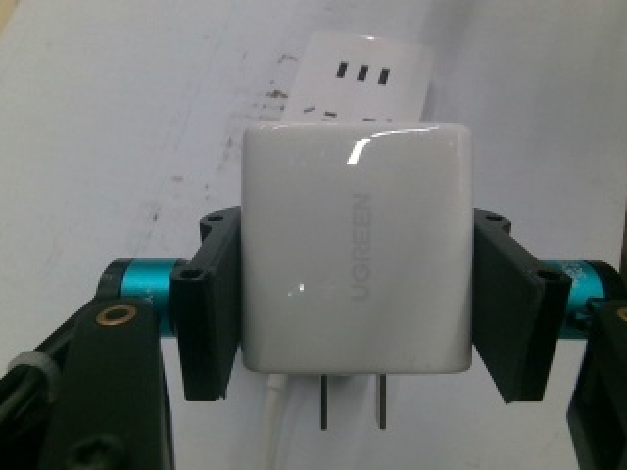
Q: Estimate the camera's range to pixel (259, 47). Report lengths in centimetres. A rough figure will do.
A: 35 cm
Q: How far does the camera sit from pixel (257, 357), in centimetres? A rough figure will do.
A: 9 cm
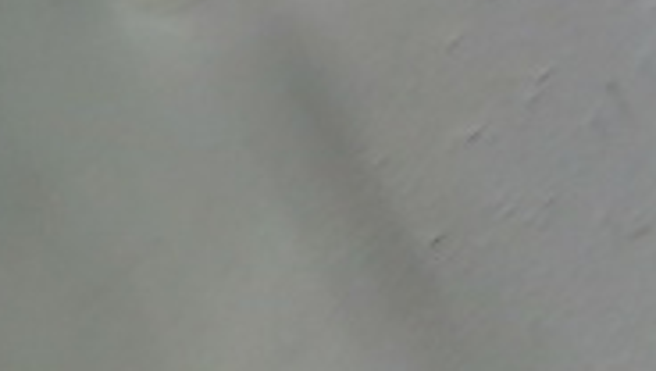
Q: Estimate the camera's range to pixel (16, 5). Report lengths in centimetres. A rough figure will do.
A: 22 cm
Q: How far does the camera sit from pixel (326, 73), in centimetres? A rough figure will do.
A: 23 cm
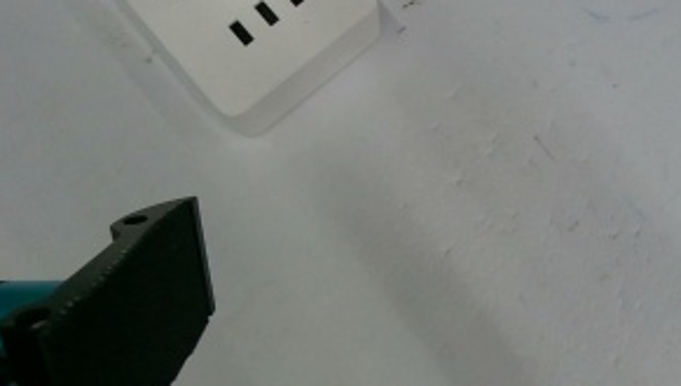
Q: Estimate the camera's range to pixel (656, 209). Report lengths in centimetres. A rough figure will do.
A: 23 cm
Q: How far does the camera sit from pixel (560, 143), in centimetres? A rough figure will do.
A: 24 cm
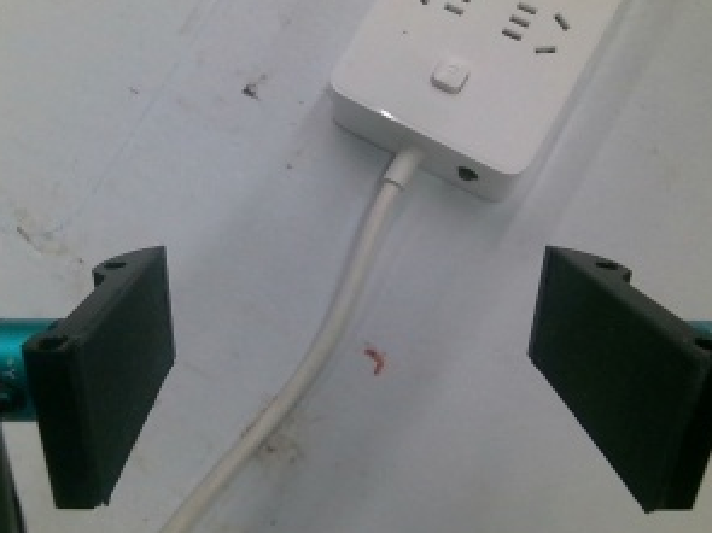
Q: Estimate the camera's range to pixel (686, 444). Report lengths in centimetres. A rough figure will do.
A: 8 cm
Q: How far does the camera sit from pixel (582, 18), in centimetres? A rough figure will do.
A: 22 cm
